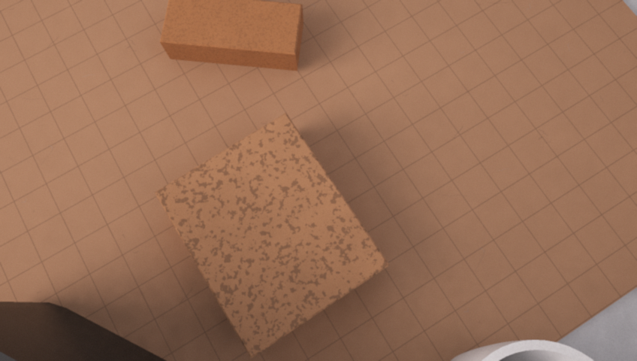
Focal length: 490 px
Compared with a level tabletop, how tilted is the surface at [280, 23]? 0 degrees
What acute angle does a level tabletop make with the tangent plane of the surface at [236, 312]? 0 degrees
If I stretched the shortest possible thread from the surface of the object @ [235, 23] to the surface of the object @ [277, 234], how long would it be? 1.5 in
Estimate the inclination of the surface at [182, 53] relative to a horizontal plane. 90 degrees
